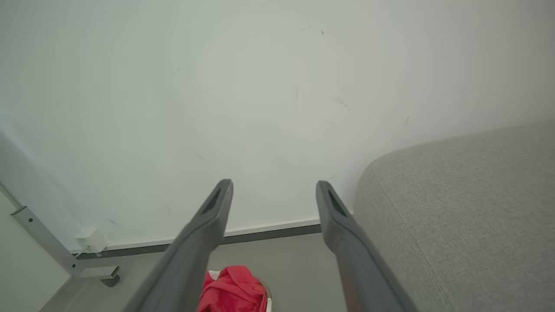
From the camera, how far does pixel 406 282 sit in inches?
10.13

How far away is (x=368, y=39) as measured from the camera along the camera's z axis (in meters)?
0.46

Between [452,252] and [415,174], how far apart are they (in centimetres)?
15.2

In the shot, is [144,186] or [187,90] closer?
[187,90]

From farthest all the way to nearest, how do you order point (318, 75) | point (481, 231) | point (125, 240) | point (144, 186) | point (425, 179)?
point (125, 240), point (144, 186), point (318, 75), point (425, 179), point (481, 231)

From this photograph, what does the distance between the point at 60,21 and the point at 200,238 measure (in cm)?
76.9

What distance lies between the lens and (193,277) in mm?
68

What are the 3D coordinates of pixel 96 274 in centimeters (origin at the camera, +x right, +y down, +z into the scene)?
(-65.1, 37.2, 73.7)

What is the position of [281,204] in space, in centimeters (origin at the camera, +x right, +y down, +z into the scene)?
(1.8, 10.5, 70.6)

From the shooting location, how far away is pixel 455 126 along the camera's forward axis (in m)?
0.53

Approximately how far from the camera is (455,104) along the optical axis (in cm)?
50.5

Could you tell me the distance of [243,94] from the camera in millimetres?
543

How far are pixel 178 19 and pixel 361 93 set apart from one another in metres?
0.47

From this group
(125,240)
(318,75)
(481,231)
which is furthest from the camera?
(125,240)

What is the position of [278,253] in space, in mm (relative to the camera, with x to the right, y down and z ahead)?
(8, 276, 721)

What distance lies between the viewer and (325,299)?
1.809 feet

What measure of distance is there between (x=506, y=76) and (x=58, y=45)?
1.12m

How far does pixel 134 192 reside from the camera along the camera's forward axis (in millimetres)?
733

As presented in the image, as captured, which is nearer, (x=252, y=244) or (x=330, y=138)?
(x=330, y=138)

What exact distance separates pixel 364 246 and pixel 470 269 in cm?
23.5

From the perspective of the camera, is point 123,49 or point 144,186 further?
point 144,186

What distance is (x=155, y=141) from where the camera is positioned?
2.071ft

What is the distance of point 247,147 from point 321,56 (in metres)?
0.30
